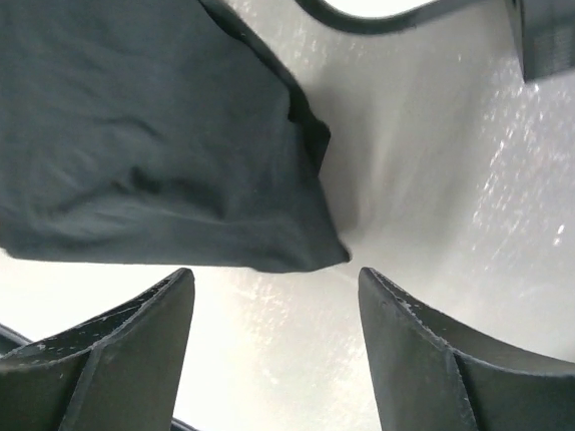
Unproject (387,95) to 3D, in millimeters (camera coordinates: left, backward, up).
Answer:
(-37, -146, 44)

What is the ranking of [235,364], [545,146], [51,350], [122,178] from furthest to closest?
[235,364]
[122,178]
[545,146]
[51,350]

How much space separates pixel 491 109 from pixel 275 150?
3.27 inches

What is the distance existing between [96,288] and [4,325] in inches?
5.07

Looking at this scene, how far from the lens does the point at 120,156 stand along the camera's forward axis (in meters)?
0.20

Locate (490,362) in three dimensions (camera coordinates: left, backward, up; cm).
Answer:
(-3.5, -6.7, -2.5)

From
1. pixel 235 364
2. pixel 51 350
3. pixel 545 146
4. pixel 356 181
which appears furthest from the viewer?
pixel 235 364

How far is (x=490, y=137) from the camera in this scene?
0.14 metres

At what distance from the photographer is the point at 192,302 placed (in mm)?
143

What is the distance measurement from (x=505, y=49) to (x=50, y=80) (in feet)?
0.65

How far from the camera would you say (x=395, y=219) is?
0.17 m

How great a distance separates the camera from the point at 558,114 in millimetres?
131

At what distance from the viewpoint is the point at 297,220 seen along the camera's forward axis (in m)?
0.18

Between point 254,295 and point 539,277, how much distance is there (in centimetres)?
13.1

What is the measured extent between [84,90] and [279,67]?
0.10 metres

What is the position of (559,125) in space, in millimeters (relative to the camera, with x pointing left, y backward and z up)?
(-92, -132, 30)

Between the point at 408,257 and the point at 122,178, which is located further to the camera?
the point at 122,178

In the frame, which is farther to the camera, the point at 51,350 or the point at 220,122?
the point at 220,122

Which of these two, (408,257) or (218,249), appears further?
(218,249)

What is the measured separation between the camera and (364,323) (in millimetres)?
137

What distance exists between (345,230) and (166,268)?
0.355 ft

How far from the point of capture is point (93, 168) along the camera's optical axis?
20.7 centimetres

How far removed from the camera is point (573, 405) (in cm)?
4.5
